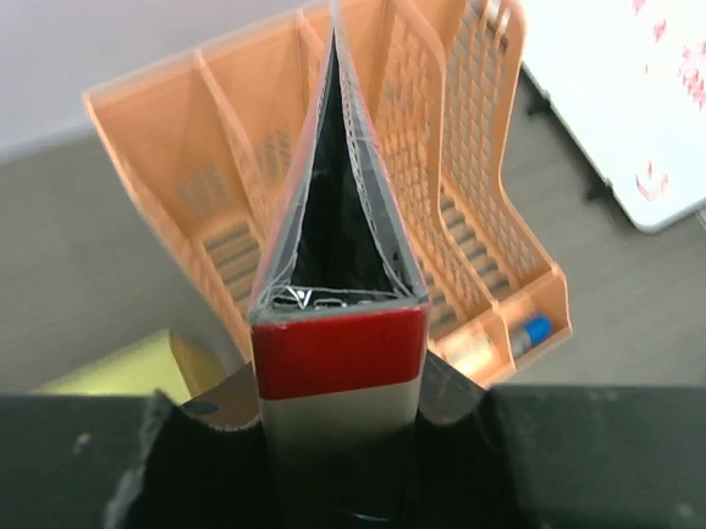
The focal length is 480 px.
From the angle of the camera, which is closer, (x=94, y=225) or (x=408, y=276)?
(x=408, y=276)

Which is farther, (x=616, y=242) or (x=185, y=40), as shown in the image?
(x=616, y=242)

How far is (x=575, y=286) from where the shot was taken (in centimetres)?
59.0

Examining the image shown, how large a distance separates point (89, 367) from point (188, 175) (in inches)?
9.70

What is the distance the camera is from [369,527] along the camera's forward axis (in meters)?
0.071

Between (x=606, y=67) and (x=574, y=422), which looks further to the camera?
(x=606, y=67)

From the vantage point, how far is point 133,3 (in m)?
0.494

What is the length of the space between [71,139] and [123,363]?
1.332 ft

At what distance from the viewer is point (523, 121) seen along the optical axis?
65.8 cm

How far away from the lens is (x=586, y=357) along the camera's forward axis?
56.4 centimetres

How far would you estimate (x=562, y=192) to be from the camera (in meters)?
0.629

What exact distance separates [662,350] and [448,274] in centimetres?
28.1

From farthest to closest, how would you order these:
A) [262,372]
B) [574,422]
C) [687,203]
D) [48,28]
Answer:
[687,203] > [48,28] > [262,372] > [574,422]

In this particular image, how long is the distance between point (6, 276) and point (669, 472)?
66.6cm

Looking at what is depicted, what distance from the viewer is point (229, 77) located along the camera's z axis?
0.370 meters

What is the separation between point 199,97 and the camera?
366 mm

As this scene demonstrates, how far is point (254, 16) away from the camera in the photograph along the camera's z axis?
1.879 feet

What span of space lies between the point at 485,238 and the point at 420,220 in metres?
0.096

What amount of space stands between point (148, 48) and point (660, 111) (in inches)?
24.06

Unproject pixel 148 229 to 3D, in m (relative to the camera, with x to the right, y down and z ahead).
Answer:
(-0.246, -0.043, 0.580)

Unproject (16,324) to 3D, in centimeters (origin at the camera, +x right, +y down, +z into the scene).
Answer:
(-37.3, 6.6, 53.5)

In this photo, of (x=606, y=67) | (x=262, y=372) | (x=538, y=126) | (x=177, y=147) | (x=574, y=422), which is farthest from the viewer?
(x=538, y=126)

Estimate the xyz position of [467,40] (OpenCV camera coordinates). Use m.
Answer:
(0.107, -0.210, 0.443)
